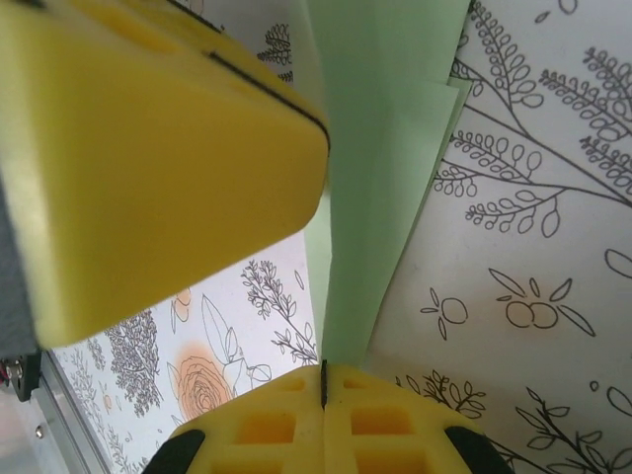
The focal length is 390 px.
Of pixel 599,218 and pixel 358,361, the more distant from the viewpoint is pixel 358,361.
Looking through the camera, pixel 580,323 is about 7 centimetres away.
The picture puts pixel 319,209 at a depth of 10 centimetres.
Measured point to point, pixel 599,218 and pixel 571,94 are 2 centimetres apart.
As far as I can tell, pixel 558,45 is 6 centimetres from the camera.
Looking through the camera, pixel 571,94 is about 6 centimetres away.
